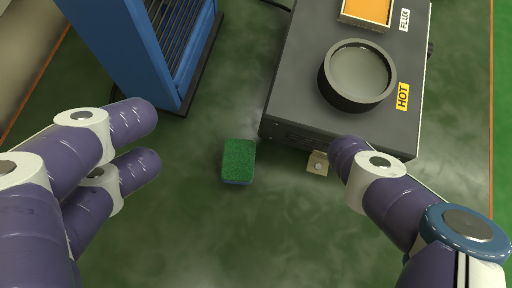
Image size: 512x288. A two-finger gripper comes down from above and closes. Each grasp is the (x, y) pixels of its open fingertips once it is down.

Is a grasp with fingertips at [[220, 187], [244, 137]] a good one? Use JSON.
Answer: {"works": false, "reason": "blocked"}

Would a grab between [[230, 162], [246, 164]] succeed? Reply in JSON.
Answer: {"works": false, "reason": "too_narrow"}

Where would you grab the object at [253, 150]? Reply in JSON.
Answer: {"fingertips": [[214, 161], [261, 165]]}

